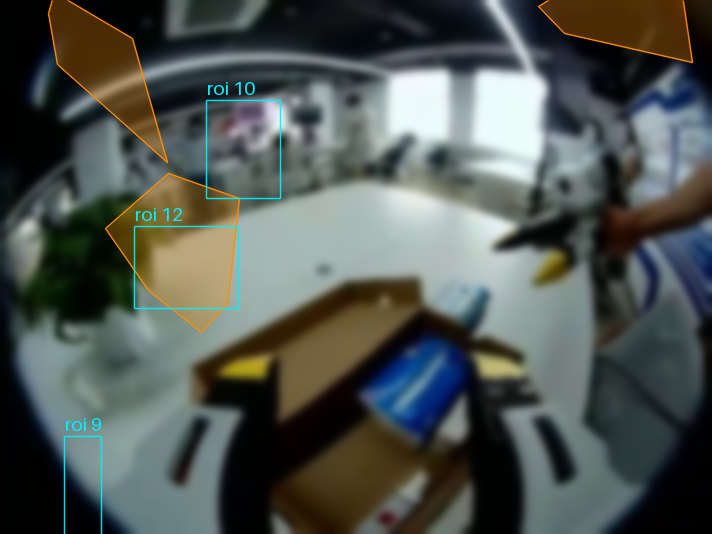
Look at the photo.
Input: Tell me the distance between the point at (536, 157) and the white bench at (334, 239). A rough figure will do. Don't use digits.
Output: four hundred eighty-one centimetres
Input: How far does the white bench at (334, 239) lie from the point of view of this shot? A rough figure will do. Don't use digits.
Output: sixty-six centimetres
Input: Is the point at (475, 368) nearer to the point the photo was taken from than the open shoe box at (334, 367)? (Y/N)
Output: Y
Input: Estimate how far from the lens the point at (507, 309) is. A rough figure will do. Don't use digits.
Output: forty centimetres
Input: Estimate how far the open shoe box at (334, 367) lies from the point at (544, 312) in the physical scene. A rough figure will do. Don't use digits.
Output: forty-four centimetres
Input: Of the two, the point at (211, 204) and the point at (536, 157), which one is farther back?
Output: the point at (536, 157)
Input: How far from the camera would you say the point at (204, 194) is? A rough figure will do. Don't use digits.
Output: two hundred eight centimetres
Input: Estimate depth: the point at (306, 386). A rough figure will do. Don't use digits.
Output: twenty-one centimetres
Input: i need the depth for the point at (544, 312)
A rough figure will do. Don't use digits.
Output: thirty-eight centimetres
